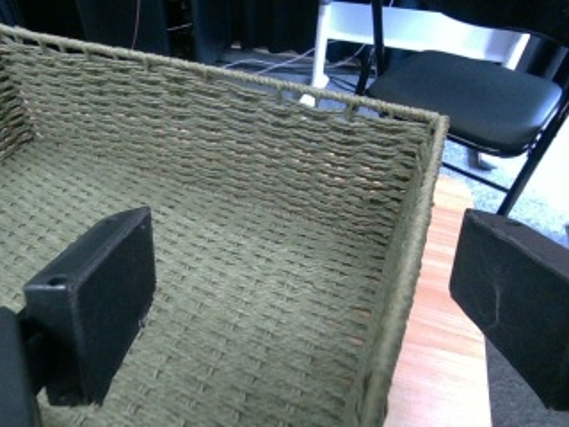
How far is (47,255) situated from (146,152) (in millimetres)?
118

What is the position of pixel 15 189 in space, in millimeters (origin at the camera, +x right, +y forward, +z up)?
(-244, 335, 22)

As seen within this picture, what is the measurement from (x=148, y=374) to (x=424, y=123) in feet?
0.742

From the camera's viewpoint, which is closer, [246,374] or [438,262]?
[246,374]

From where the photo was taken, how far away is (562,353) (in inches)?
2.67

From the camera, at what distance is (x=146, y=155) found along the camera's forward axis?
0.344m

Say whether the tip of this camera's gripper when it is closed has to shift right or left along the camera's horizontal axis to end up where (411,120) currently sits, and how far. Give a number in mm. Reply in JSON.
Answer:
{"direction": "right", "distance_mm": 76}

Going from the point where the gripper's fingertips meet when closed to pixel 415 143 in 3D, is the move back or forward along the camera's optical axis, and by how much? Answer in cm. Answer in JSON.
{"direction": "forward", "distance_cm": 13.9}

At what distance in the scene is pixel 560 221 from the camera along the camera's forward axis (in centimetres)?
131.6

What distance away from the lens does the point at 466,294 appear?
0.092 metres

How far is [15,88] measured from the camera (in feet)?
1.151

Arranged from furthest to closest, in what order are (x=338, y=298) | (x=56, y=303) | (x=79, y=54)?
(x=79, y=54)
(x=338, y=298)
(x=56, y=303)

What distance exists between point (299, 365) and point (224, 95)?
0.190 m

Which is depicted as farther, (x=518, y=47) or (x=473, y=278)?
(x=518, y=47)

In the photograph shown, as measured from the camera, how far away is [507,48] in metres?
1.541

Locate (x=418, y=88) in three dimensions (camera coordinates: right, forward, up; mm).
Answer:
(314, 923, 295)

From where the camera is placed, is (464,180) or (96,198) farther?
(464,180)

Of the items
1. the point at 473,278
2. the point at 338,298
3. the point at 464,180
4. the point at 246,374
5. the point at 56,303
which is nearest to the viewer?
the point at 56,303

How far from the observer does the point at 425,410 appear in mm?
226

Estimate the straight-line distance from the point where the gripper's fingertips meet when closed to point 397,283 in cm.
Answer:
5.4

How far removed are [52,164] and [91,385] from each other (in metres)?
0.363

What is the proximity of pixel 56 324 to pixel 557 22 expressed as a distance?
0.823 metres

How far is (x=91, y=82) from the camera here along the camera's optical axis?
1.035 ft

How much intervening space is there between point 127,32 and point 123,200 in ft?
4.432

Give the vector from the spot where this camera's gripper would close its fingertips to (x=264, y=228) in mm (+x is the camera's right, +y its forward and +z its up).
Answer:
(-20, 203, -6)

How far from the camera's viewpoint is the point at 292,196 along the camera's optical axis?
0.313 meters

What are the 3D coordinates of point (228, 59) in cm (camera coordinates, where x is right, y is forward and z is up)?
(-29.8, 202.6, 81.3)
